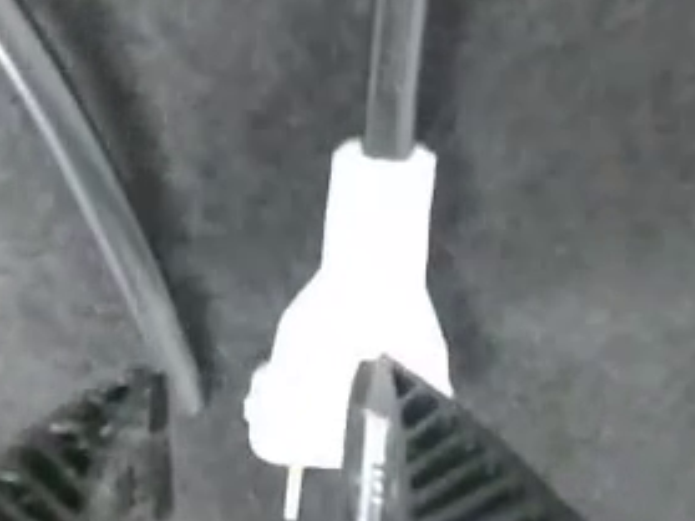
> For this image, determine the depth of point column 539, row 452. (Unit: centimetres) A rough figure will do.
Close to 15 cm.
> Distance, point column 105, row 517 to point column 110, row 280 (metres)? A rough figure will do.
About 0.03 m apart.
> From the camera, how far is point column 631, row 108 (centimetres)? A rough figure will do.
Depth: 12 cm.
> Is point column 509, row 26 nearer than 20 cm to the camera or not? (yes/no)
yes
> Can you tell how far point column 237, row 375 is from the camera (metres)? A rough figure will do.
The depth is 0.14 m.
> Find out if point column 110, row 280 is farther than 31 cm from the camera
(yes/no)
no
